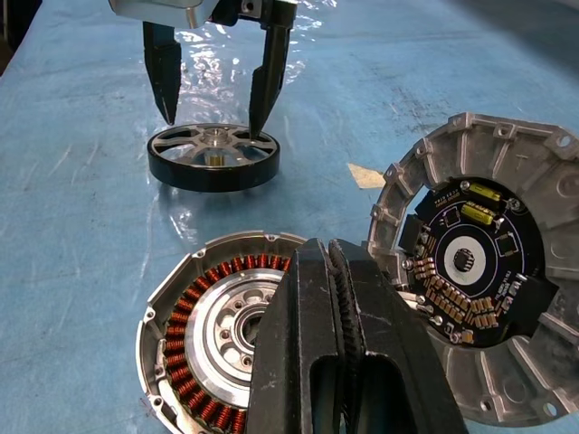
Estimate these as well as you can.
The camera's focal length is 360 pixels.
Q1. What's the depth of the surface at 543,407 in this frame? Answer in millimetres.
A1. 83

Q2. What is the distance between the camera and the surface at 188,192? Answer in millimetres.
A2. 234

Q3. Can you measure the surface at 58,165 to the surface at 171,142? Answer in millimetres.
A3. 90

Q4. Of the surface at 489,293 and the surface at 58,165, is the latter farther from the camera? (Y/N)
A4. Y

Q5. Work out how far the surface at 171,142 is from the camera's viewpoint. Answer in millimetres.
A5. 222

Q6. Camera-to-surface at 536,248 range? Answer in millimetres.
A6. 95

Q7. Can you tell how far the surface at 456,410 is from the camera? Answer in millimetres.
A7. 55

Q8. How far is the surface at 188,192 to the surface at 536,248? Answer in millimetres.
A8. 193

